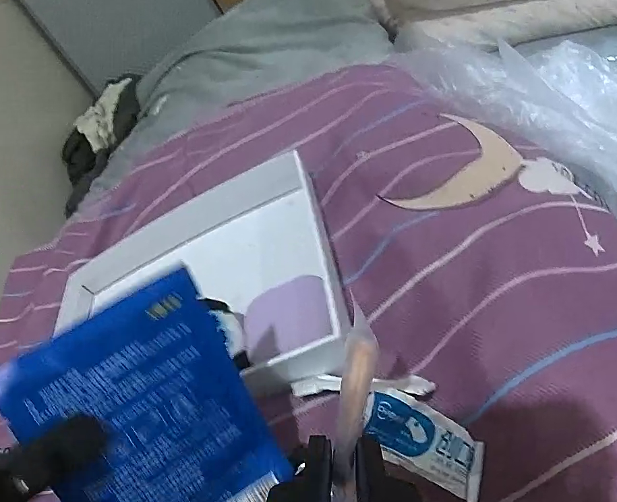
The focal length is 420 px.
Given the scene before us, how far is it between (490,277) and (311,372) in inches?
4.31

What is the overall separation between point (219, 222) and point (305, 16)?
557 millimetres

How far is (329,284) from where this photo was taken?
23.1cm

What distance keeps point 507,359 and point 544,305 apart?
33 mm

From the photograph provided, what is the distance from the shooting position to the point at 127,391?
14.3 cm

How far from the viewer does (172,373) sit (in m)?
0.156

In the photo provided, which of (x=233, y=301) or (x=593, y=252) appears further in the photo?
(x=233, y=301)

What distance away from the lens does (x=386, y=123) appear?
0.340 m

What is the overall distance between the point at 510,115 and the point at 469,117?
0.191ft

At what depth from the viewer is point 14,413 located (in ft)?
0.376

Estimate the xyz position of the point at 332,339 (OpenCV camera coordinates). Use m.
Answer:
(0.012, 0.045, 0.207)

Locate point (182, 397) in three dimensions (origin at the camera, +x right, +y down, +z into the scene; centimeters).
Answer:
(-5.2, 5.7, 15.6)

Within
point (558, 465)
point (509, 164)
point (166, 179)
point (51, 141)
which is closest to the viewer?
point (558, 465)

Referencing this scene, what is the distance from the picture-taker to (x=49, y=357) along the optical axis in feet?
0.421

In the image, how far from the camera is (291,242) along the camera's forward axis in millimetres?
327

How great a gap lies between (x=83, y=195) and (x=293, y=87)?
545 millimetres

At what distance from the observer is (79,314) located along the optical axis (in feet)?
1.230

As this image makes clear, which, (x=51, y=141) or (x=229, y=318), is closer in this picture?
(x=229, y=318)

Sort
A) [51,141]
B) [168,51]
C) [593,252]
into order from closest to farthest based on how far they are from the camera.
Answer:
[593,252]
[51,141]
[168,51]

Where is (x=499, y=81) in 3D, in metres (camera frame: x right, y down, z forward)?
(0.189, -0.185, 0.373)

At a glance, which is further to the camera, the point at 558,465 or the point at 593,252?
the point at 593,252

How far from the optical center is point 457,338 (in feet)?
0.636

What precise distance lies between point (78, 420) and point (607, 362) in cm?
21.8
